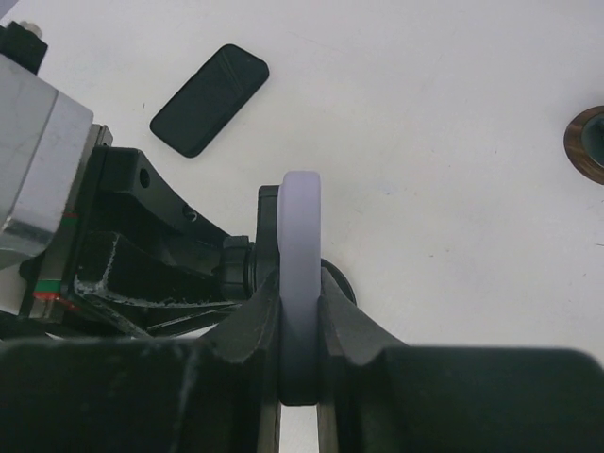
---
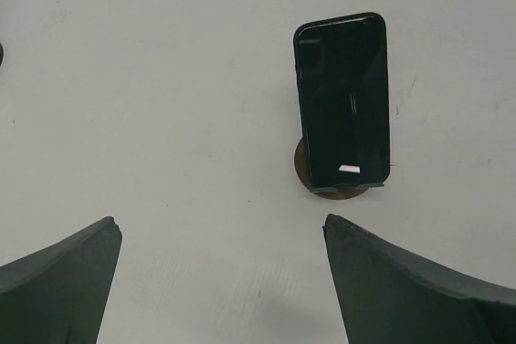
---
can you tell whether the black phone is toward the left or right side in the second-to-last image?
Left
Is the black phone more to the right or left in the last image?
Right
